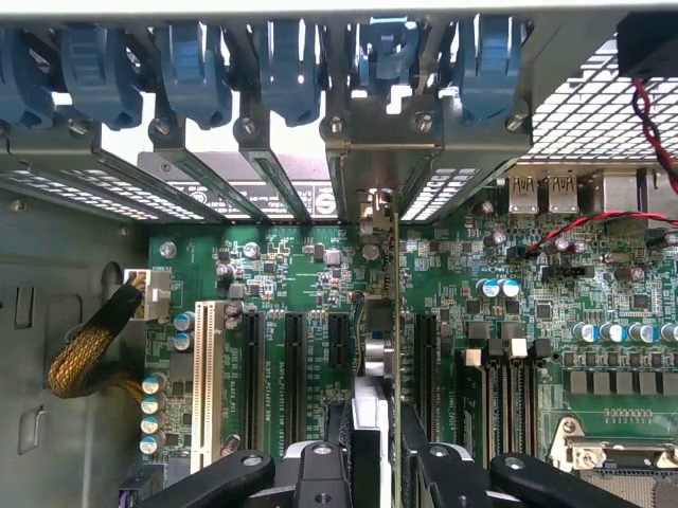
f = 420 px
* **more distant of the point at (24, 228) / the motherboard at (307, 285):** motherboard at (307, 285)
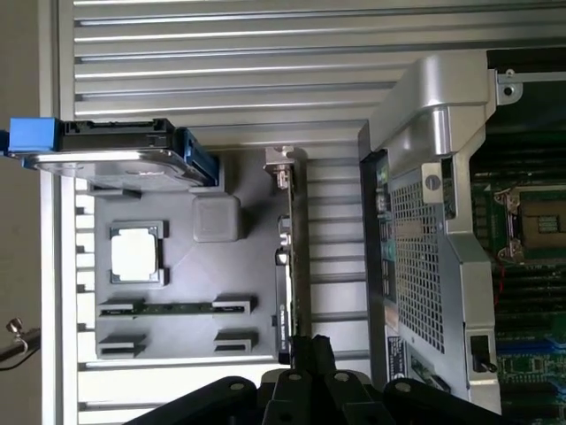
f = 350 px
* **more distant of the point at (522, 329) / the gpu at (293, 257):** point at (522, 329)
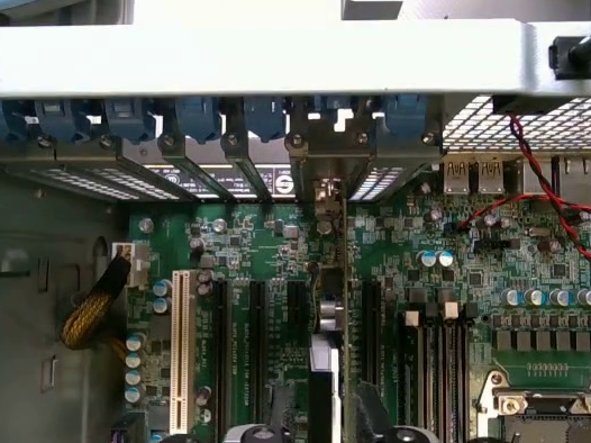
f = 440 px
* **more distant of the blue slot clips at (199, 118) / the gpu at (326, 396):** gpu
